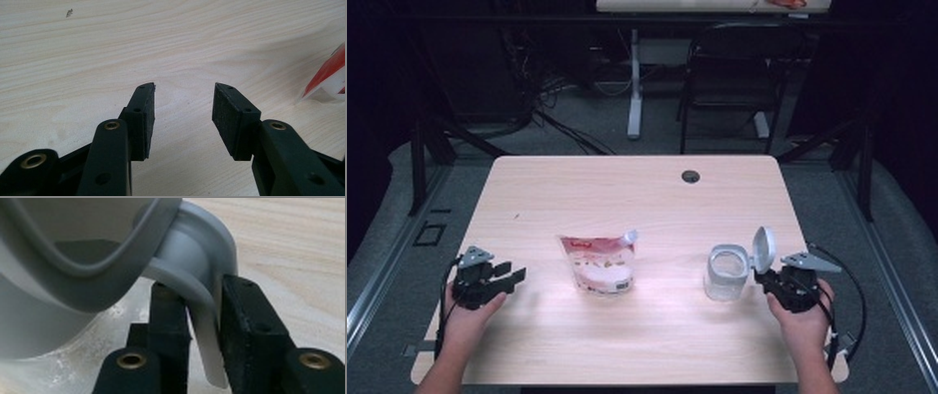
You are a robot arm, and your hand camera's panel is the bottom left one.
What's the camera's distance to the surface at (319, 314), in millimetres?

172

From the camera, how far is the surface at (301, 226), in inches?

8.0

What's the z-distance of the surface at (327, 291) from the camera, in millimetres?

178

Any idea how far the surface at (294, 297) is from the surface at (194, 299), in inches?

3.9

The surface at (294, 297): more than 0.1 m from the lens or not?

yes

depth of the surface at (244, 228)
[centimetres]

20.6

